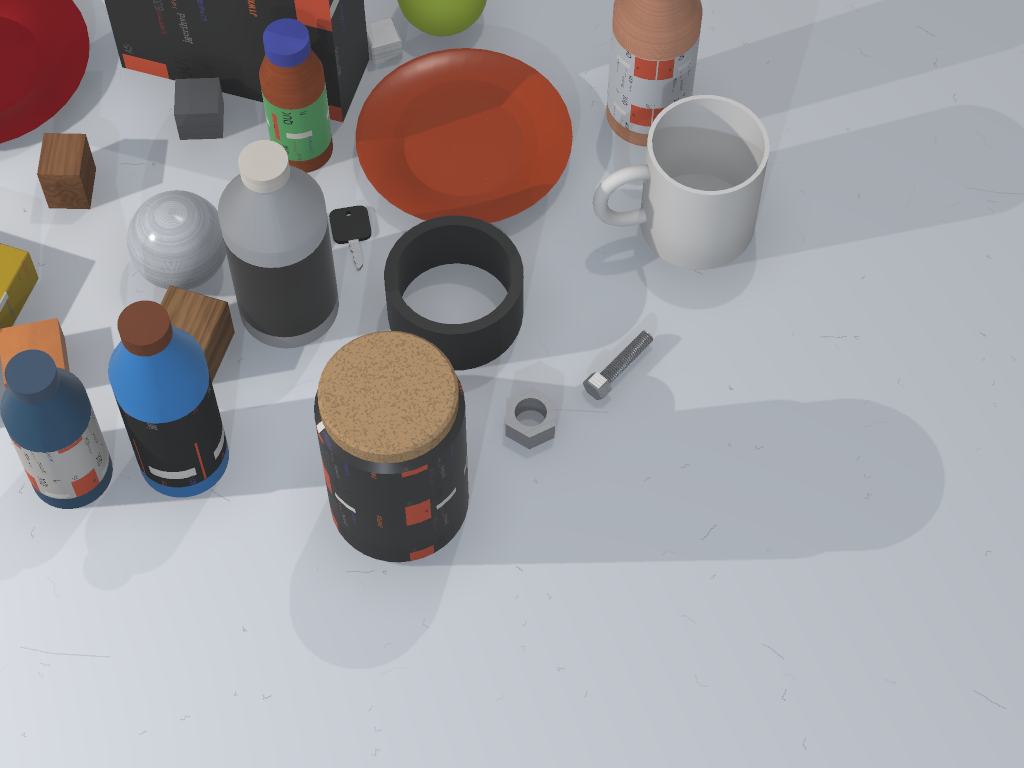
Need the farther of the block seen at [383, 41] and the bottle seen at [278, 248] from the camera. It's the block.
Estimate the distance from the camera to the spot at pixel [145, 26]. 1.45 m or so.
Is the spot at pixel [403, 477] farther from the camera than the spot at pixel [1015, 17], or is it the other way around? the spot at pixel [1015, 17]
Looking at this photo, what's the depth of the spot at pixel [479, 343]? Estimated at 1.36 m.
Kindly provide the distance between the block seen at [383, 41] and the bottle seen at [278, 248]. 0.26 m
From this vantage point, how far off is the spot at pixel [183, 324]? About 1.35 m from the camera.
How far is the spot at pixel [107, 263] from where the picture was taken? Somewhere near 1.42 m.
please estimate depth for the spot at pixel [247, 242] About 1.29 m from the camera.
